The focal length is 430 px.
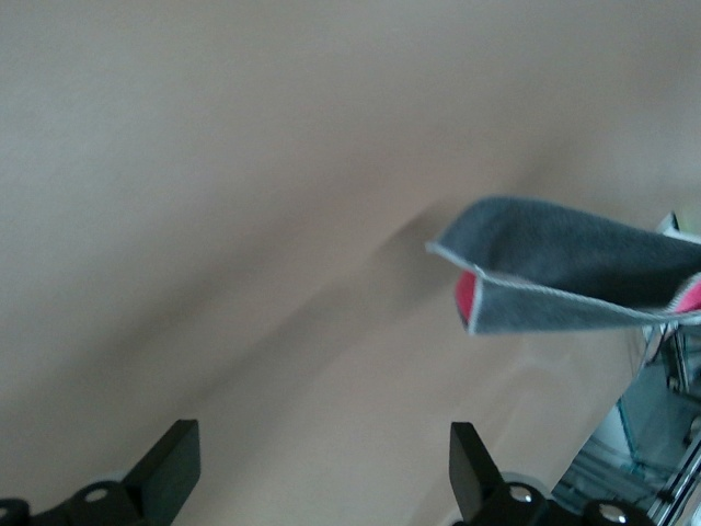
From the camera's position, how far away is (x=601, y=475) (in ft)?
4.756

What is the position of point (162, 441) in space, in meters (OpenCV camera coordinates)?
(-0.067, 0.061, 0.149)

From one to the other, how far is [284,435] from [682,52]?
101.2 centimetres

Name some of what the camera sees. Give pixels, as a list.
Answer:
- towel [571,281]

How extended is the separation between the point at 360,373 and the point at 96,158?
368mm

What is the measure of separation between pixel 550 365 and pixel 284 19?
68.3 cm

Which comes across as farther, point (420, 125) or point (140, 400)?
point (420, 125)

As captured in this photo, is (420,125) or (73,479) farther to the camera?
(420,125)

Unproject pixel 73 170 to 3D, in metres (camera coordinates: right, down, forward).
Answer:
(-0.234, -0.082, 0.352)

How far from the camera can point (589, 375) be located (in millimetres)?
829

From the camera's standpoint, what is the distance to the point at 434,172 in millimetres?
551

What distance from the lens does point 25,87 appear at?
32.8 cm

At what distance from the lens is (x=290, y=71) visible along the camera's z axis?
434 millimetres

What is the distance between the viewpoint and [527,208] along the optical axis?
1.535 feet

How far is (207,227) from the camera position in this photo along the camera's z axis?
1.360ft

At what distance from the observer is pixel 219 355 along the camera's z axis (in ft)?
1.443

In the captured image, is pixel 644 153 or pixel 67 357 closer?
pixel 67 357

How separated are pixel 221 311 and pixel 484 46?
18.82 inches
